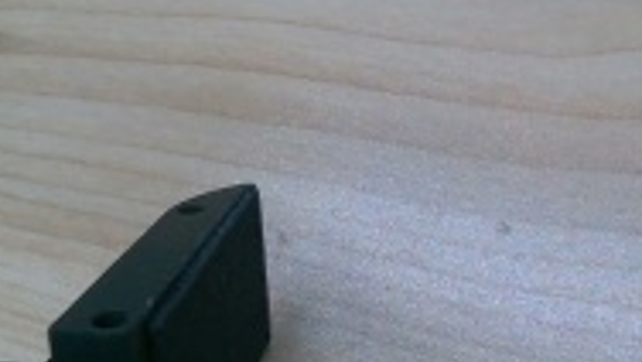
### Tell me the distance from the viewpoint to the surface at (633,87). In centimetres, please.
11.8 cm.

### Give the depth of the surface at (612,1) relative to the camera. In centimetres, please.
12.8 cm.

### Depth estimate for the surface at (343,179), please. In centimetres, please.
11.7 cm.

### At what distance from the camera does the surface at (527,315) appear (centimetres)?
10.0 cm.

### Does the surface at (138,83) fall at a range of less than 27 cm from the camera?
Yes.

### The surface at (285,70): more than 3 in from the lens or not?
Yes.

